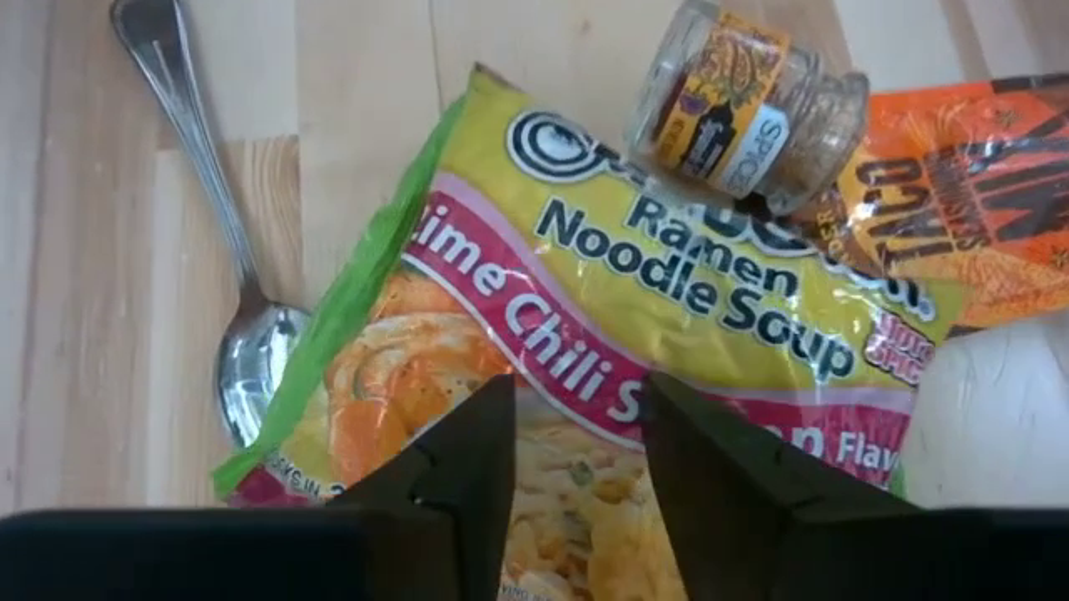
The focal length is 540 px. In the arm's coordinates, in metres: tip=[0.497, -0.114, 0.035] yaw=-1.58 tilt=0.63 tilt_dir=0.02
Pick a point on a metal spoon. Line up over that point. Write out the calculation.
Metal spoon: at (259, 361)
Going straight down, the gripper lands at: (587, 400)
Gap right in the image ≈ -0.084 m
Gap up in the image ≈ 0.013 m
Image right, in the arm's axes = (cos(yaw), sin(yaw)) = (cos(-1.58), sin(-1.58)) = (-0.009, -1.000)
Image up, in the arm's axes = (-sin(yaw), cos(yaw)) = (1.000, -0.009)
Move = gap right × image right + gap up × image up = -0.084 × (-0.009, -1.000) + 0.013 × (1.000, -0.009) = (0.014, 0.084) m
New position = tip + move = (0.497, -0.114) + (0.014, 0.084) = (0.511, -0.030) m
Length of the move = √(0.014² + 0.084²) = 0.085 m
Lined up to begin with (within 0.02 m)? 0.085 ≥ 0.02, so no
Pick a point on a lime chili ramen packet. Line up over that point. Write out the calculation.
Lime chili ramen packet: at (635, 336)
Going straight down, the gripper lands at: (587, 400)
Gap right in the image ≈ 0.009 m
Gap up in the image ≈ 0.012 m
Image right, in the arm's axes = (cos(yaw), sin(yaw)) = (cos(-1.58), sin(-1.58)) = (-0.009, -1.000)
Image up, in the arm's axes = (-sin(yaw), cos(yaw)) = (1.000, -0.009)
Move = gap right × image right + gap up × image up = 0.009 × (-0.009, -1.000) + 0.012 × (1.000, -0.009) = (0.012, -0.009) m
New position = tip + move = (0.497, -0.114) + (0.012, -0.009) = (0.509, -0.123) m
Length of the move = √(0.012² + (-0.009)²) = 0.015 m
Lined up to begin with (within 0.02 m)? 0.015 < 0.02, so yes
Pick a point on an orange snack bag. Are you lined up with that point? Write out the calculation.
Orange snack bag: at (969, 201)
Going straight down, the gripper lands at: (587, 400)
Gap right in the image ≈ 0.110 m
Gap up in the image ≈ 0.058 m
Image right, in the arm's axes = (cos(yaw), sin(yaw)) = (cos(-1.58), sin(-1.58)) = (-0.009, -1.000)
Image up, in the arm's axes = (-sin(yaw), cos(yaw)) = (1.000, -0.009)
Move = gap right × image right + gap up × image up = 0.110 × (-0.009, -1.000) + 0.058 × (1.000, -0.009) = (0.057, -0.111) m
New position = tip + move = (0.497, -0.114) + (0.057, -0.111) = (0.554, -0.225) m
Length of the move = √(0.057² + (-0.111)²) = 0.125 m
Lined up (within 0.02 m)? 0.125 ≥ 0.02, so no
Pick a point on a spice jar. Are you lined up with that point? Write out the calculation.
Spice jar: at (747, 104)
Going straight down, the gripper lands at: (587, 400)
Gap right in the image ≈ 0.039 m
Gap up in the image ≈ 0.069 m
Image right, in the arm's axes = (cos(yaw), sin(yaw)) = (cos(-1.58), sin(-1.58)) = (-0.009, -1.000)
Image up, in the arm's axes = (-sin(yaw), cos(yaw)) = (1.000, -0.009)
Move = gap right × image right + gap up × image up = 0.039 × (-0.009, -1.000) + 0.069 × (1.000, -0.009) = (0.069, -0.040) m
New position = tip + move = (0.497, -0.114) + (0.069, -0.040) = (0.566, -0.154) m
Length of the move = √(0.069² + (-0.040)²) = 0.080 m
Lined up (within 0.02 m)? 0.080 ≥ 0.02, so no
